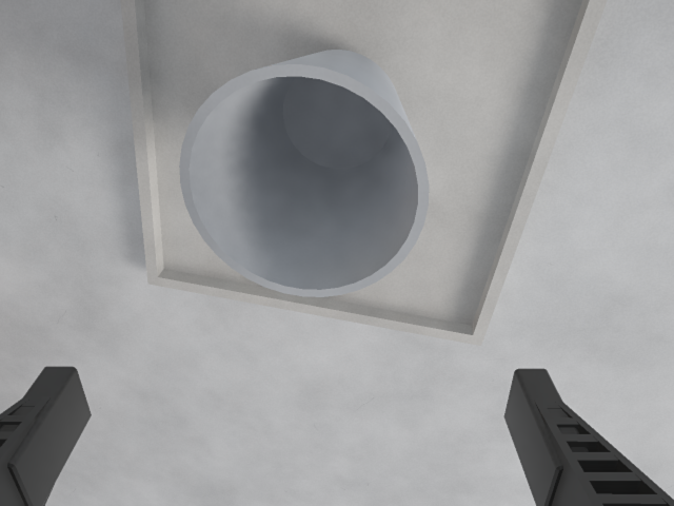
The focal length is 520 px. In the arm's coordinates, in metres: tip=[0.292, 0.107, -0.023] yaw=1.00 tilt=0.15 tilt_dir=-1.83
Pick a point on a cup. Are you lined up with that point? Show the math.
Cup: pixel (306, 175)
Spot straight below the gripper: (323, 295)
Error right in the picture ≈ -0.017 m
Error up in the picture ≈ 0.014 m
Picture right, in the arm's axes = (cos(yaw), sin(yaw)) = (cos(1.00), sin(1.00)) = (0.540, 0.841)
Picture up, in the arm's axes = (-sin(yaw), cos(yaw)) = (-0.841, 0.540)
Move = error right × picture right + error up × picture up = -0.017 × (0.540, 0.841) + 0.014 × (-0.841, 0.540) = (-0.021, -0.007) m
Target = tip + move = (0.292, 0.107) + (-0.021, -0.007) = (0.271, 0.100) m
Length of the move = √((-0.021)² + (-0.007)²) = 0.022 m
Lined up (within 0.02 m)? 0.022 ≥ 0.02, so no
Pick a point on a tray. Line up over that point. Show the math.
Tray: pixel (453, 97)
Spot straight below the gripper: (323, 295)
Error right in the picture ≈ 0.040 m
Error up in the picture ≈ 0.043 m
Picture right, in the arm's axes = (cos(yaw), sin(yaw)) = (cos(1.00), sin(1.00)) = (0.540, 0.841)
Picture up, in the arm's axes = (-sin(yaw), cos(yaw)) = (-0.841, 0.540)
Move = error right × picture right + error up × picture up = 0.040 × (0.540, 0.841) + 0.043 × (-0.841, 0.540) = (-0.015, 0.057) m
Target = tip + move = (0.292, 0.107) + (-0.015, 0.057) = (0.277, 0.164) m
Length of the move = √((-0.015)² + 0.057²) = 0.059 m
Already lined up (within 0.02 m)? 0.059 ≥ 0.02, so no
